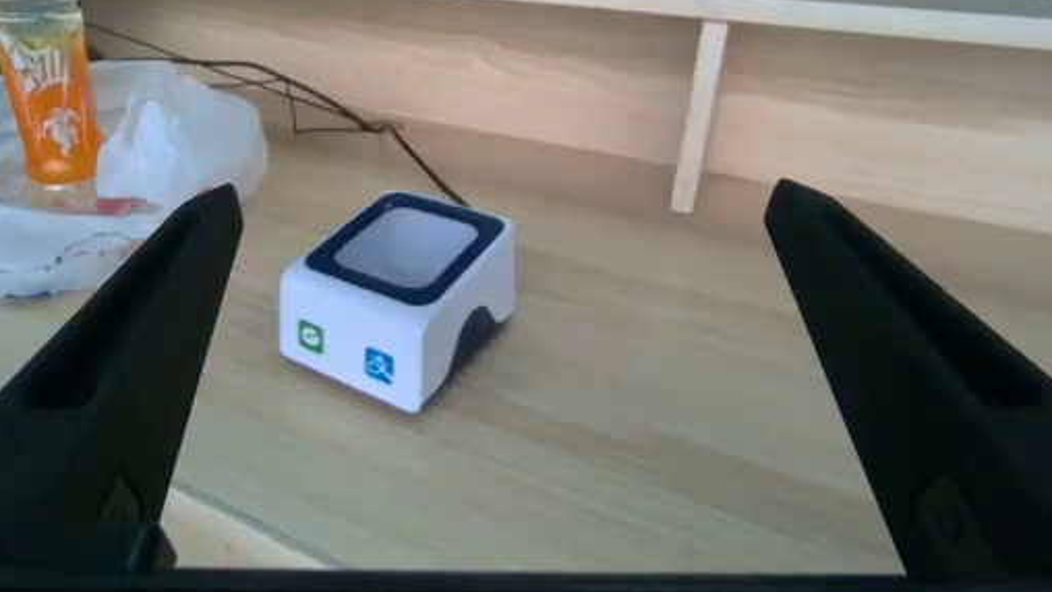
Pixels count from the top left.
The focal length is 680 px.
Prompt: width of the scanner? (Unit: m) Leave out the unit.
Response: 0.110

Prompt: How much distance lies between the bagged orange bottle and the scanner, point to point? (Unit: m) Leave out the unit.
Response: 0.386

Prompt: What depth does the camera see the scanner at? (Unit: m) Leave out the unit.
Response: 0.334

